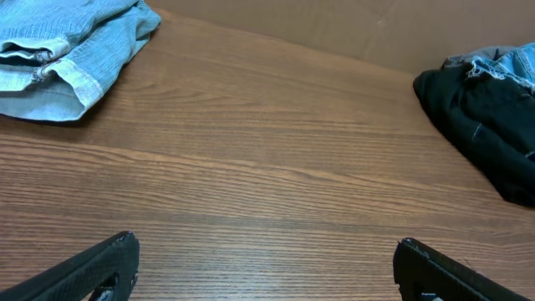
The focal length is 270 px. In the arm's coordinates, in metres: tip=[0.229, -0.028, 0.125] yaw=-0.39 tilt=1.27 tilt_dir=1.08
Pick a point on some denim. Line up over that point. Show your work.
Denim: pixel (71, 40)
Where the gripper would land: below the picture
Offset right in the picture ~ -0.183 m
Offset up in the picture ~ 0.224 m
Picture right, in the arm's axes = (cos(yaw), sin(yaw)) = (cos(-0.39), sin(-0.39)) = (0.925, -0.380)
Picture up, in the arm's axes = (-sin(yaw), cos(yaw)) = (0.380, 0.925)
Move = offset right * picture right + offset up * picture up = -0.183 * (0.925, -0.380) + 0.224 * (0.380, 0.925) = (-0.084, 0.277) m
Goal = tip + move = (0.229, -0.028) + (-0.084, 0.277) = (0.145, 0.249) m
Length of the move = sqrt((-0.084)**2 + 0.277**2) = 0.289 m
Lined up before moving (within 0.02 m)? 0.289 >= 0.02, so no
